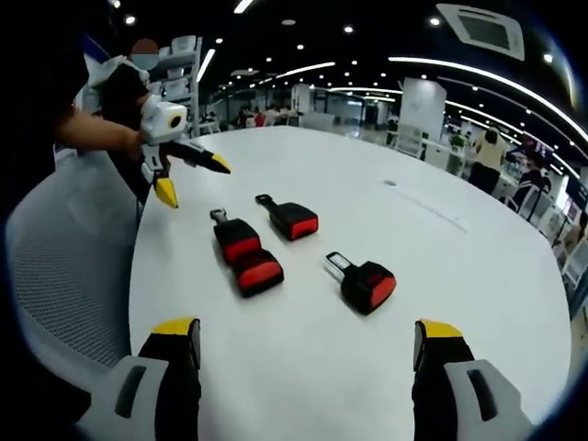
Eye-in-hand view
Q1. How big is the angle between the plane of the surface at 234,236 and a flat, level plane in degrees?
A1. 4°.

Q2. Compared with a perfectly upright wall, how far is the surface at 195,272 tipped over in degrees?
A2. 90°.

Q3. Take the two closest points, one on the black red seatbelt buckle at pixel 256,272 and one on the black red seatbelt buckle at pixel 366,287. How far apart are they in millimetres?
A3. 60 mm.

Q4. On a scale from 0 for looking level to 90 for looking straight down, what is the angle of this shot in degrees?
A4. 33°.

